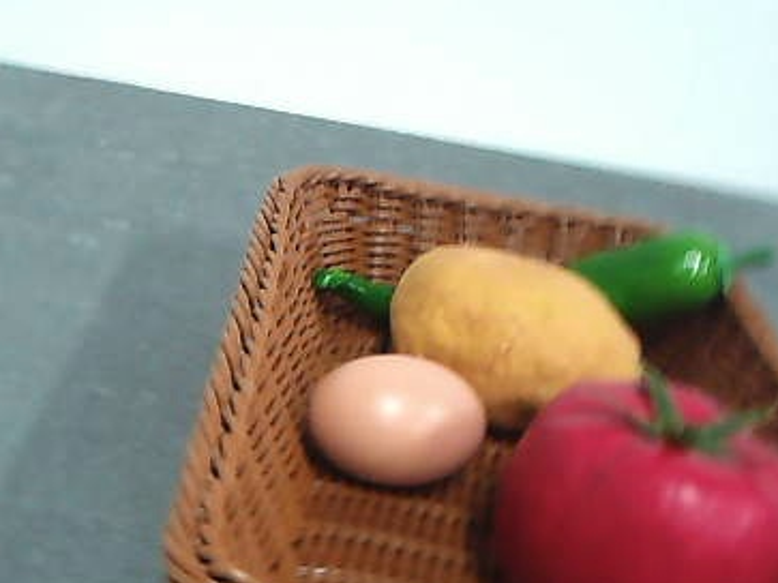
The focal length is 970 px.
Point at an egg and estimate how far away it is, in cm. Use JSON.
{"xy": [395, 419], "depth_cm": 30.8}
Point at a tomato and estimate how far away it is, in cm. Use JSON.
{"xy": [650, 526], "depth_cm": 24.2}
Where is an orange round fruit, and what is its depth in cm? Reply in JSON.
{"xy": [511, 329], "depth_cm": 33.6}
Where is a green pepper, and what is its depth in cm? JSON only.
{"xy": [656, 275], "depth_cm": 38.3}
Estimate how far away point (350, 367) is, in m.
0.320
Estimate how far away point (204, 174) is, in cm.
57.9
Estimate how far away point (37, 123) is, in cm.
61.1
